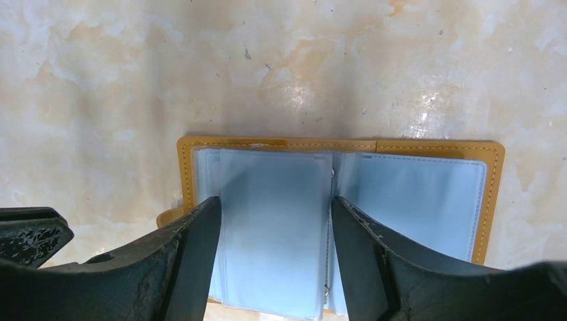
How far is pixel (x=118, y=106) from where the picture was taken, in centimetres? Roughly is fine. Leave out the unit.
16
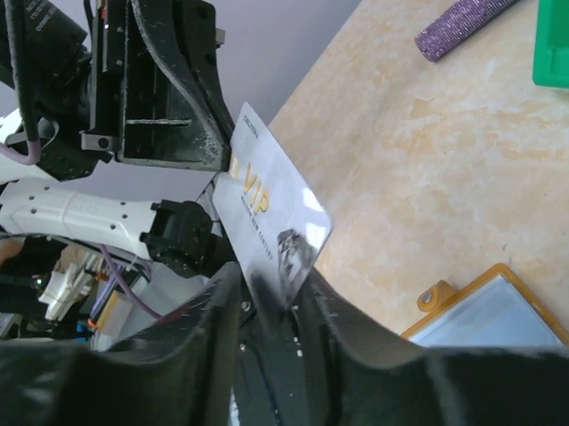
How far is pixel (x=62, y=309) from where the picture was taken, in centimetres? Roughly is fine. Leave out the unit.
130
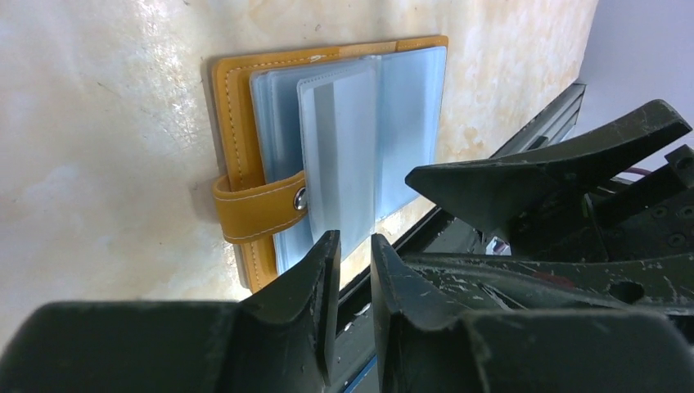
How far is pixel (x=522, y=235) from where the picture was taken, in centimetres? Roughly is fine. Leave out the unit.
20
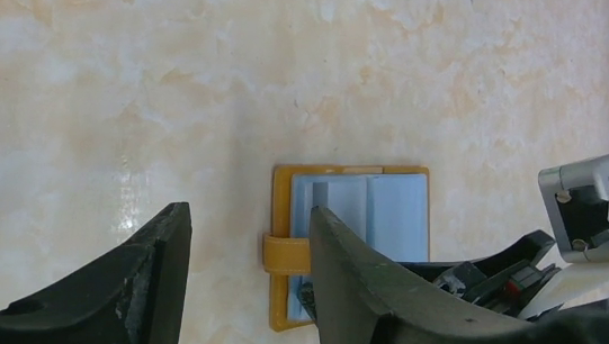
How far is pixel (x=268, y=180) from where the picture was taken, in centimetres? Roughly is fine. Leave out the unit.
30
